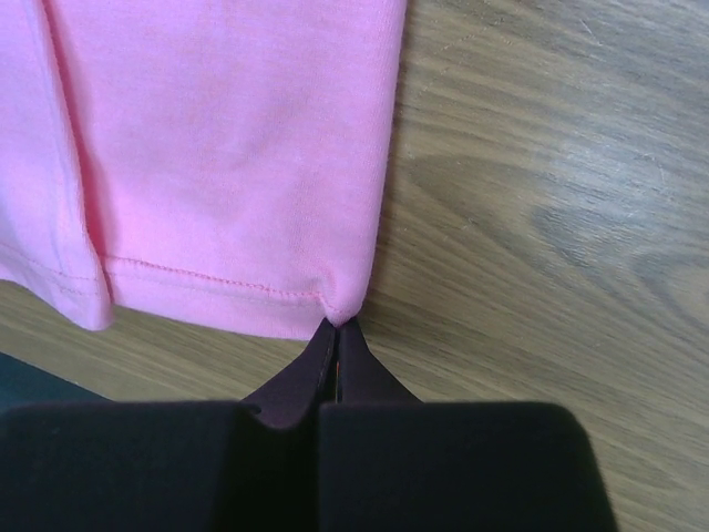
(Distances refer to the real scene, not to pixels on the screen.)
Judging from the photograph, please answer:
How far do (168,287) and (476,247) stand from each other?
104mm

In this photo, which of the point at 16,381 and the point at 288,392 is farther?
the point at 16,381

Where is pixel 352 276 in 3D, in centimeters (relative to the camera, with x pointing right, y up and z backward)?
(-0.1, -0.2, -13.2)

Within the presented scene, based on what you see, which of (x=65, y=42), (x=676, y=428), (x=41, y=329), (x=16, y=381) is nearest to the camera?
(x=65, y=42)

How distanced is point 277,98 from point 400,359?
0.316ft

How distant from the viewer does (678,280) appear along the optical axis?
11.5 centimetres

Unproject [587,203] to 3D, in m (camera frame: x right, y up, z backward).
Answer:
(0.058, 0.017, -0.109)

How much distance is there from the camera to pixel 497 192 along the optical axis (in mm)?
113

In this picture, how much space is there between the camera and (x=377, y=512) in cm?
2.9

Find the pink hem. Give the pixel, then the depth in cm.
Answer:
(217, 300), 15.1 cm

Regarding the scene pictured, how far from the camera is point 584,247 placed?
11.6 cm

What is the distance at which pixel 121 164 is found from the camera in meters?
0.132

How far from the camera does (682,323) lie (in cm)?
12.1

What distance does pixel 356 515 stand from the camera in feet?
0.096

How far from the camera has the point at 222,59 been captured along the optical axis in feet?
0.352

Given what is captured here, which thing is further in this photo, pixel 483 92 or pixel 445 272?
pixel 445 272

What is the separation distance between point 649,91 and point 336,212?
3.06 inches

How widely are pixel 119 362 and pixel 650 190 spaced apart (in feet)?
0.722
